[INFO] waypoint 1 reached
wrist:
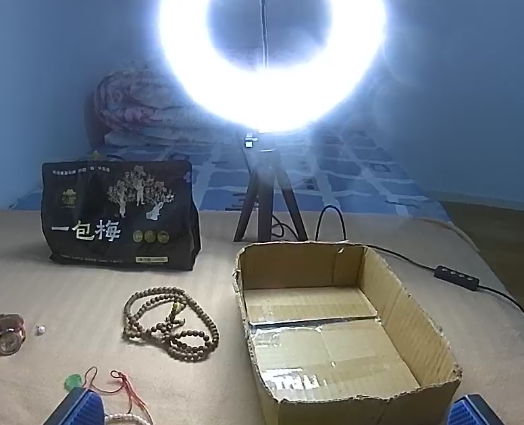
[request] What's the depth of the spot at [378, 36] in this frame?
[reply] 47.1 centimetres.
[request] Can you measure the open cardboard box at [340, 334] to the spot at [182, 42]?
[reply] 41.8 centimetres.
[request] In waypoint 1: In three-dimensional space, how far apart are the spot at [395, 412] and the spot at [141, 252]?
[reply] 40.6 centimetres.
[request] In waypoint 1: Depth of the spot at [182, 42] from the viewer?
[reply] 51.4 centimetres.
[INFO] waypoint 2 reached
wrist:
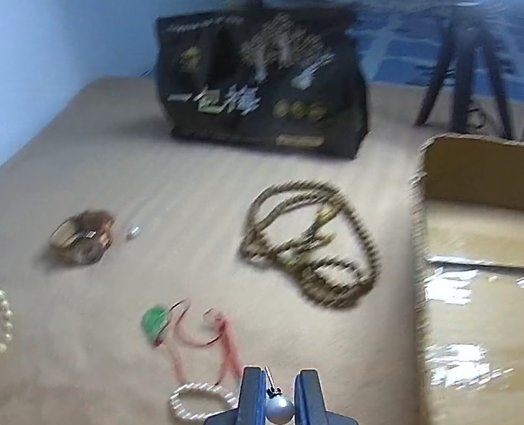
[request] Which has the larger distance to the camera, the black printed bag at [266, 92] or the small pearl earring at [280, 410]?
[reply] The black printed bag.
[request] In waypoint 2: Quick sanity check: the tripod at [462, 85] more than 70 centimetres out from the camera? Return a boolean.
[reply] False
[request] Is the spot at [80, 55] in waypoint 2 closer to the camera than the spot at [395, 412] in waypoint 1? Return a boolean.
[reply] False
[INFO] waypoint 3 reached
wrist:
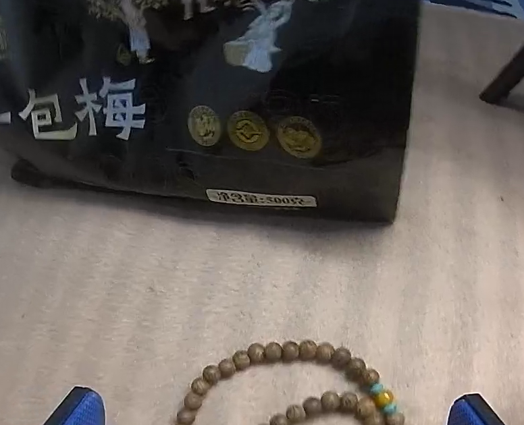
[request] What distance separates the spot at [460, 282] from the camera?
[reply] 15.5 centimetres.
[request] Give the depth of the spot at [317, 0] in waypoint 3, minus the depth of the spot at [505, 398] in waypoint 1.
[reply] -23.1 centimetres.
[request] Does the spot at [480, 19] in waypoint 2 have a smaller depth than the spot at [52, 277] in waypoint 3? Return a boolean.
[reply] False
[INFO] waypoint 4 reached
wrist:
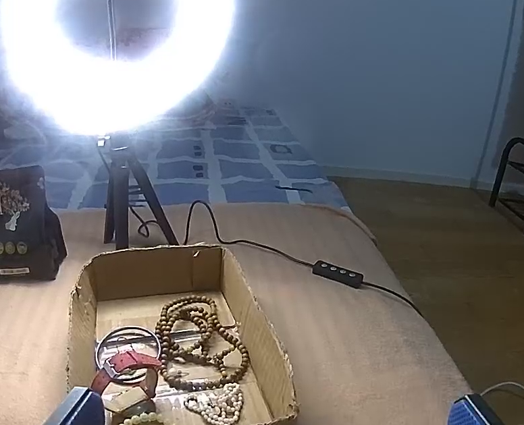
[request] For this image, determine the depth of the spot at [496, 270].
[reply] 130.9 centimetres.
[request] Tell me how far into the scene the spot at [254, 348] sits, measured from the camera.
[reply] 39.4 centimetres.
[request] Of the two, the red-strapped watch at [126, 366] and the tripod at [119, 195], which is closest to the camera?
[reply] The red-strapped watch.
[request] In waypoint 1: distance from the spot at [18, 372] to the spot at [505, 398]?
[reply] 51.8 centimetres.
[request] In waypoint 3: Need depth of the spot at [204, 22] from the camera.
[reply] 13.4 centimetres.
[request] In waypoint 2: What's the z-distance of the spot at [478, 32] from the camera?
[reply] 32.1 centimetres.
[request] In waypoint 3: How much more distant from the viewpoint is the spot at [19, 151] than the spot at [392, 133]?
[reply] 7.4 centimetres.
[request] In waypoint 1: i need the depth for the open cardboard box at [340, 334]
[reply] 44.5 centimetres.
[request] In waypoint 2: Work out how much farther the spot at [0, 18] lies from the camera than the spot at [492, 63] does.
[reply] 15.4 centimetres.
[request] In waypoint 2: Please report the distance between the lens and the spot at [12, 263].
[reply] 36.4 centimetres.
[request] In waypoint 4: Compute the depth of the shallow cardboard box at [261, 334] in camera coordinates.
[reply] 38.2 centimetres.
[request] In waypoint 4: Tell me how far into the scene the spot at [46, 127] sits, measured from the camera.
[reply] 117.7 centimetres.
